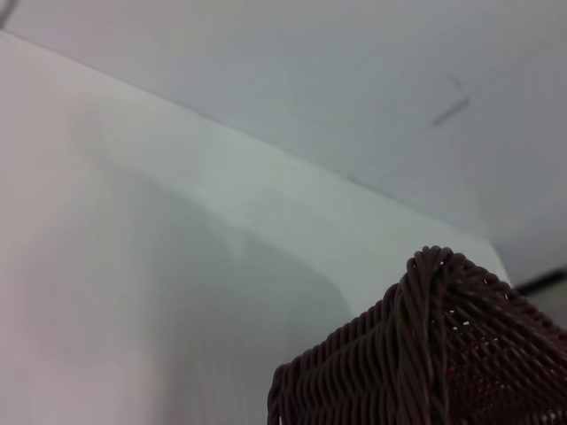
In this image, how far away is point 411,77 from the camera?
1.537 ft

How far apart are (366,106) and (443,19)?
0.350 feet

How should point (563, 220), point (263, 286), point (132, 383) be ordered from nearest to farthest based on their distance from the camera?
point (132, 383)
point (263, 286)
point (563, 220)

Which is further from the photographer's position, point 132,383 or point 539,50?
point 539,50

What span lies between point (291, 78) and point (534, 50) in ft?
0.663

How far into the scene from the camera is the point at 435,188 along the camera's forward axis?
0.635 m

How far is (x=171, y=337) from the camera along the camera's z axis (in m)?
0.344

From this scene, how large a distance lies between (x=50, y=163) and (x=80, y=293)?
0.309ft

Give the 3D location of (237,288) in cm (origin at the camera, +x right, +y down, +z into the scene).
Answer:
(-3.0, 5.5, 40.1)

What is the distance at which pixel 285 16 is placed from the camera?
0.398 meters

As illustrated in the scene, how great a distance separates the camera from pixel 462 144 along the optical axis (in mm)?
563

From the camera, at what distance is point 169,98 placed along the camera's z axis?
1.524 feet

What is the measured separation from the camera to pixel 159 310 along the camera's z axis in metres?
0.348

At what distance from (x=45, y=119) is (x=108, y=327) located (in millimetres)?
155

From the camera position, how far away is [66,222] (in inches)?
13.43

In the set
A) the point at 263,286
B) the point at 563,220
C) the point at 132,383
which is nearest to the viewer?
the point at 132,383

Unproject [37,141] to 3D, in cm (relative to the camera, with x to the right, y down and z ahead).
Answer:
(-15.9, -4.9, 36.1)

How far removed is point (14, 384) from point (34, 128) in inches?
6.84

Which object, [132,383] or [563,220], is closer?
[132,383]

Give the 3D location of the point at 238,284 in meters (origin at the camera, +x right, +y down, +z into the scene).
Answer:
(-0.029, 0.052, 0.404)

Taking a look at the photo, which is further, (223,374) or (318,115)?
(318,115)

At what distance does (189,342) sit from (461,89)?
327 millimetres

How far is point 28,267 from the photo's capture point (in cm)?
31.0
